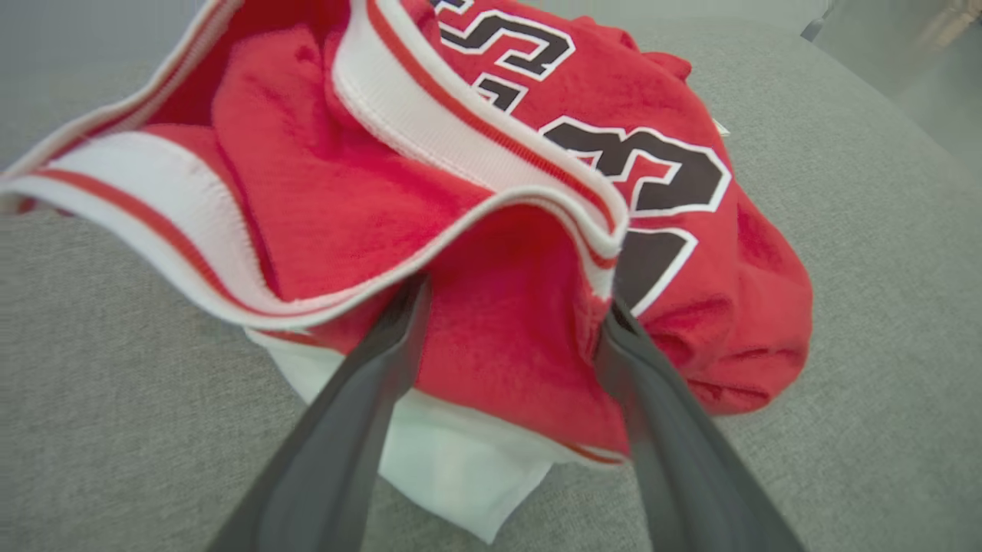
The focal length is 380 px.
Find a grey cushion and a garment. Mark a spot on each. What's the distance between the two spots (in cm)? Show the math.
Grey cushion: at (151, 407), depth ≈ 12.2 cm
Garment: at (550, 123), depth ≈ 15.3 cm
Offset in the image plane ≈ 17.5 cm
Depth offset = 15.3 - 12.2 = 3.1 cm
Distance = sqrt(offset in the image plane^2 + depth offset^2) = sqrt(17.5^2 + 3.1^2) = 17.8 cm
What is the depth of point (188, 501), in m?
0.111
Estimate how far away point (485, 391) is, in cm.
9.8
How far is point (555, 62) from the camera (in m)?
0.157
